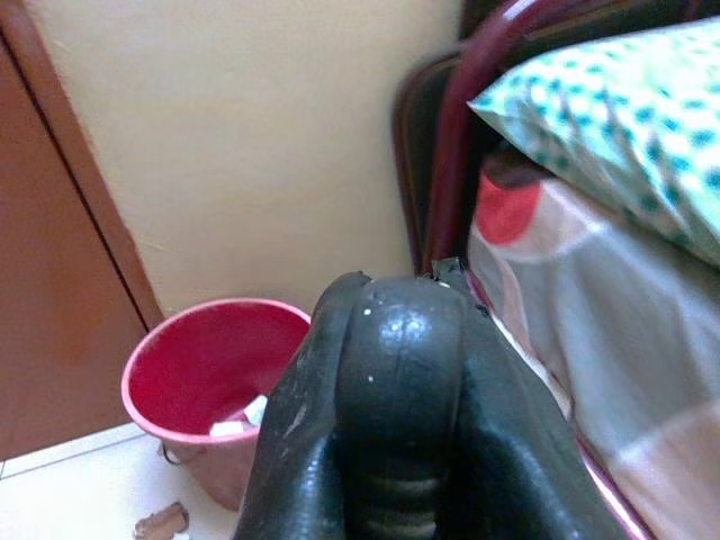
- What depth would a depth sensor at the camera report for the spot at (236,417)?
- Around 87.9 cm
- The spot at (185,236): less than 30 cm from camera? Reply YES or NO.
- NO
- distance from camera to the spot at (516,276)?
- Around 57.9 cm
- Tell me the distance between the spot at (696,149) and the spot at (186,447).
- Around 65.9 cm
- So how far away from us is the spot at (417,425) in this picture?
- Around 5.8 cm
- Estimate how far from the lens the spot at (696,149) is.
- Around 39.3 cm
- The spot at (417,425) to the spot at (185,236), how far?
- Around 71.7 cm
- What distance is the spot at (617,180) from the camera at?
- Around 44.3 cm
